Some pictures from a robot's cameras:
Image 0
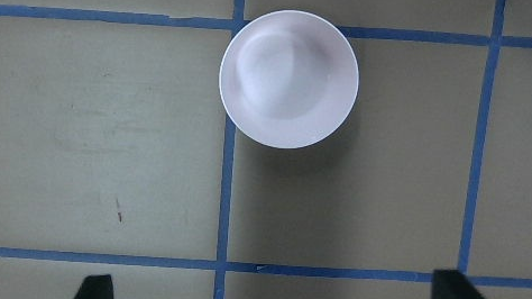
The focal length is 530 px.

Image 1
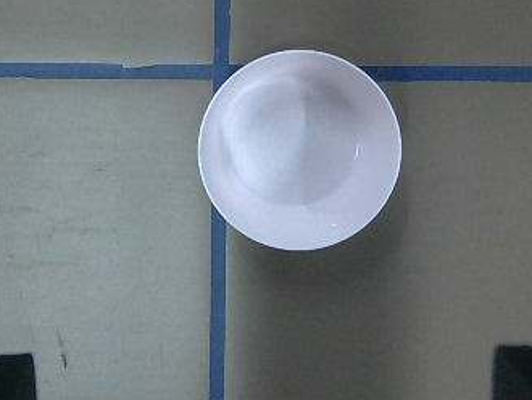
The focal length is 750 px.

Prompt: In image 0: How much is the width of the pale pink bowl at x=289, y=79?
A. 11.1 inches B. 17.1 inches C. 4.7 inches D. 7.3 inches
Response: C. 4.7 inches

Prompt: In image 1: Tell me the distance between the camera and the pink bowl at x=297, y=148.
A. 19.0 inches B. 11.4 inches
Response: A. 19.0 inches

